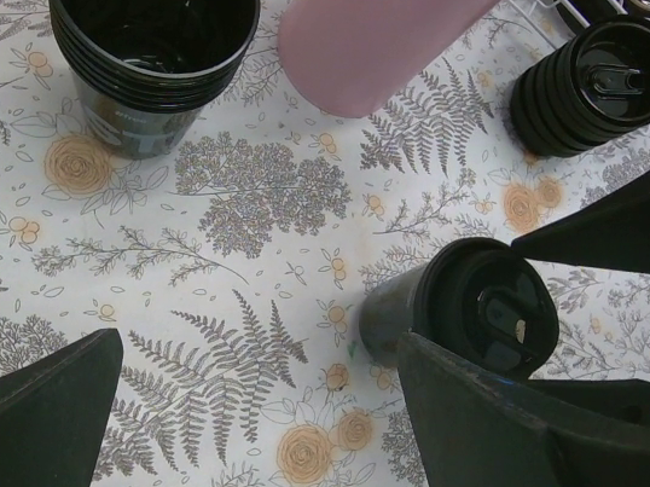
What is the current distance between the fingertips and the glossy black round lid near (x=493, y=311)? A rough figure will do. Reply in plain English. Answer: Distance from the fingertips to the glossy black round lid near (x=493, y=311): 6 inches.
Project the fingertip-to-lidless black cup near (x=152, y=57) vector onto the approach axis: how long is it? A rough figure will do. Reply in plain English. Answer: Depth-wise, along the approach, the lidless black cup near (x=152, y=57) lies in front of the fingers by 8 inches.
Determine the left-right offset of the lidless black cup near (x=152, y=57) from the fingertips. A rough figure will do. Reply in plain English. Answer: The lateral offset of the lidless black cup near (x=152, y=57) from the gripper fingertips is 3 inches to the left.
